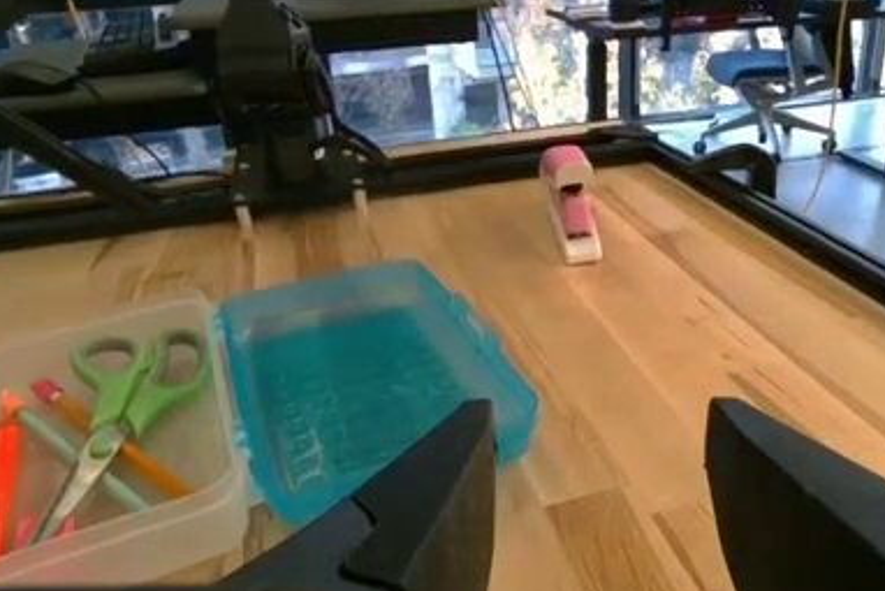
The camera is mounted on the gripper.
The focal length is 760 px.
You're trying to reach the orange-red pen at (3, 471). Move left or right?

Left

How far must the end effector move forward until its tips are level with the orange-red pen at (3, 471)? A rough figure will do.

22 cm

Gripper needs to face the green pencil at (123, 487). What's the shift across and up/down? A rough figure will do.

21 cm to the left, 15 cm down

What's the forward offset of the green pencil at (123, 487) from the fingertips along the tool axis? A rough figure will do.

21 cm

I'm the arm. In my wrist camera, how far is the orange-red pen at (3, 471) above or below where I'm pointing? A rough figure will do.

15 cm down

